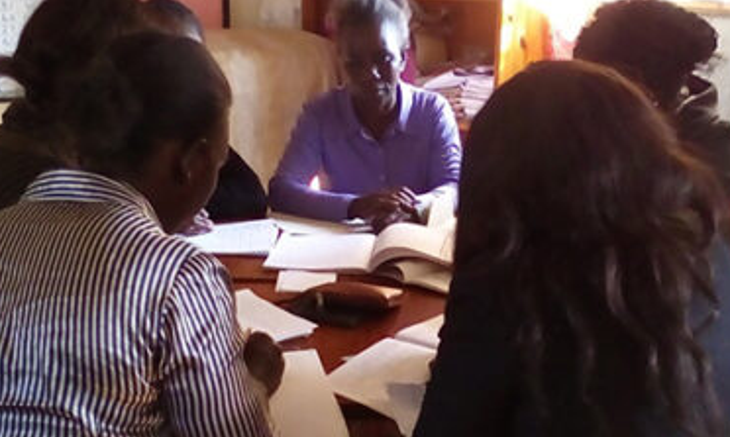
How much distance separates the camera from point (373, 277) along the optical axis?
1.98 meters

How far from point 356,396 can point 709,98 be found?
95cm

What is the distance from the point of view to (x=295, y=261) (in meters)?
2.04

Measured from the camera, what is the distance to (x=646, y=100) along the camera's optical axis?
1136 mm

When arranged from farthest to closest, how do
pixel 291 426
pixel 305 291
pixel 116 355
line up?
pixel 305 291, pixel 291 426, pixel 116 355

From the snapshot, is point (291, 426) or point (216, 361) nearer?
point (216, 361)

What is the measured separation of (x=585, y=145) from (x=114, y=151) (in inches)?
19.0

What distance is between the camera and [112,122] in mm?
1133

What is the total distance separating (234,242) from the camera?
85.6 inches

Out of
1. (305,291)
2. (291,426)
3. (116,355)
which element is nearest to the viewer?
(116,355)

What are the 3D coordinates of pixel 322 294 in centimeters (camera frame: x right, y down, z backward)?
(-7, 13, -178)

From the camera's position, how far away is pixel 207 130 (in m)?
1.18

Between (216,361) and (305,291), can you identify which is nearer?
(216,361)

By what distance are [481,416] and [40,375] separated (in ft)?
1.43

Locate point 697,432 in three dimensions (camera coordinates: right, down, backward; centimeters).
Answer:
(33, 21, -106)

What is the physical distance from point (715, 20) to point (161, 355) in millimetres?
2361

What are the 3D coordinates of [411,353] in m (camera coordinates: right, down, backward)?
(0.07, 0.20, -1.59)

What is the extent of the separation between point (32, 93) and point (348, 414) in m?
0.66

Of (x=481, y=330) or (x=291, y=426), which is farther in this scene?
(x=291, y=426)

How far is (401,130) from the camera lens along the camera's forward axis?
2.77 m

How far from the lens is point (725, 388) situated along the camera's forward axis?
45.2 inches

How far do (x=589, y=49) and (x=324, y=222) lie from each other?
74 cm

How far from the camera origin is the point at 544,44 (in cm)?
333
